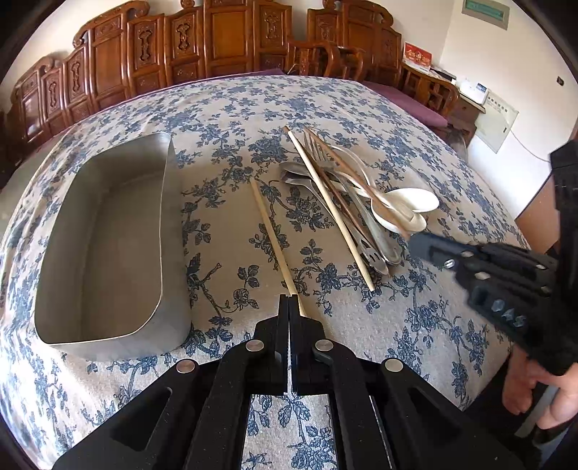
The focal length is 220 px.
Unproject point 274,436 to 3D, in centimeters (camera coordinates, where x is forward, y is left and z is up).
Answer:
(10.2, 0.9, -12.0)

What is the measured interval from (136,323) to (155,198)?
133 millimetres

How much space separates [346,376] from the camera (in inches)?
2.50

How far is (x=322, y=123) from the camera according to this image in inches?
12.99

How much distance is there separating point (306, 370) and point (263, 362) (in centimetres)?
1.7

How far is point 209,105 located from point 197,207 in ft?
0.970

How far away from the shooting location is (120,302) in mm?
139

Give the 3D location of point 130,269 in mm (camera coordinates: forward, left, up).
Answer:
(157, 138, -20)

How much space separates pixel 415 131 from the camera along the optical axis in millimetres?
385

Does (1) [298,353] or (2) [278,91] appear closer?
(1) [298,353]

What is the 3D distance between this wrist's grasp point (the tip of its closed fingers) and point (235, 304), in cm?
4.4

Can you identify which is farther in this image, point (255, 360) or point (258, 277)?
point (258, 277)

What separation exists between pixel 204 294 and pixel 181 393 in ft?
0.347

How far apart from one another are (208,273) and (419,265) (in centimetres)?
18.8

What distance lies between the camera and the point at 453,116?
93.9 cm

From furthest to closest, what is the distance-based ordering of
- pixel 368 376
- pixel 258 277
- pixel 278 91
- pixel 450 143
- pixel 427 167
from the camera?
pixel 450 143 → pixel 278 91 → pixel 427 167 → pixel 258 277 → pixel 368 376

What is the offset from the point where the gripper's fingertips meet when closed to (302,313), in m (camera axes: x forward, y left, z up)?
(0.022, -0.010, -0.013)

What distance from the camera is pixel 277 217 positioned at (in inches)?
7.94

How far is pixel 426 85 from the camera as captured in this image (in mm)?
905

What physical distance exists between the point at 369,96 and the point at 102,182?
650 millimetres

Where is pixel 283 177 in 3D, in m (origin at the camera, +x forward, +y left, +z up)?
(0.234, 0.006, 0.075)

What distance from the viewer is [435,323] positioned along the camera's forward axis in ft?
0.502

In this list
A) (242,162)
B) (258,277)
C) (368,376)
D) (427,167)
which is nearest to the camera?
(368,376)

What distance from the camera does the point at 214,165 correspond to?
240 mm

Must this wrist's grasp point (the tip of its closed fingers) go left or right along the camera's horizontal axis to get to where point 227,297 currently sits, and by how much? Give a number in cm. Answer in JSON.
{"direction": "left", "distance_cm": 4.5}

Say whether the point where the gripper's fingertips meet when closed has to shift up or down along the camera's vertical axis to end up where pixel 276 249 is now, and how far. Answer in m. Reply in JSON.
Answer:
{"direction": "up", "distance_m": 0.032}

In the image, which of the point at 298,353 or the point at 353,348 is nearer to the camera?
the point at 298,353
